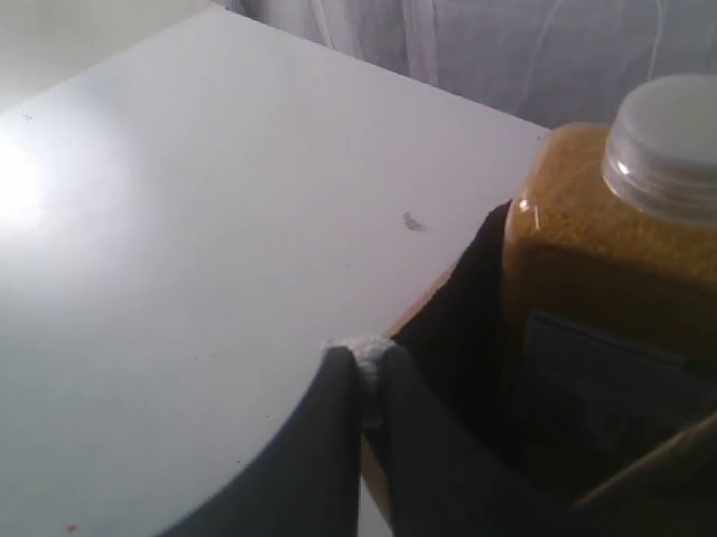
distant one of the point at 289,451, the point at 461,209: point at 461,209
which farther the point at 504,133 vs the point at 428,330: point at 504,133
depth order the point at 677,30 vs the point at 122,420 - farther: point at 677,30
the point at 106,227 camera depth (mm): 600
